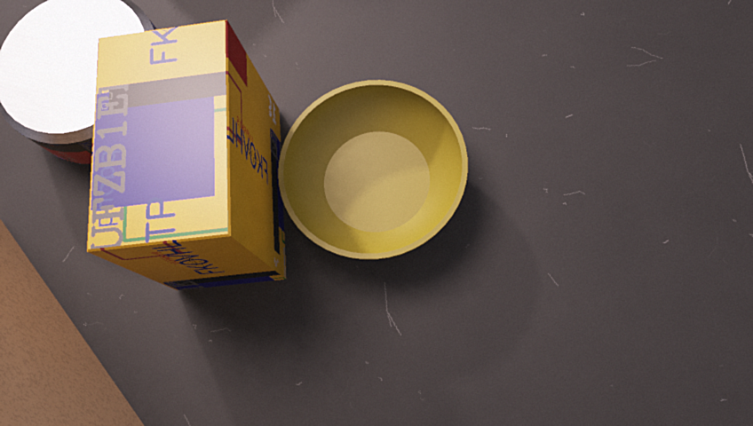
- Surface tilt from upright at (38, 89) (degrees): 90°
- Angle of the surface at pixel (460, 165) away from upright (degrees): 23°
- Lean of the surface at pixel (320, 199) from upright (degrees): 52°
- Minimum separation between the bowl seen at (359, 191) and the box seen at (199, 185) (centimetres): 0.5 centimeters
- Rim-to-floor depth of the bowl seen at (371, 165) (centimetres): 2.0 centimeters
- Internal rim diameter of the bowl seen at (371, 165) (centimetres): 8.1 centimeters
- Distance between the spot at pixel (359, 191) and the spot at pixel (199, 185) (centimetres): 9.2 centimeters
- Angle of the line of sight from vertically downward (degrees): 18°
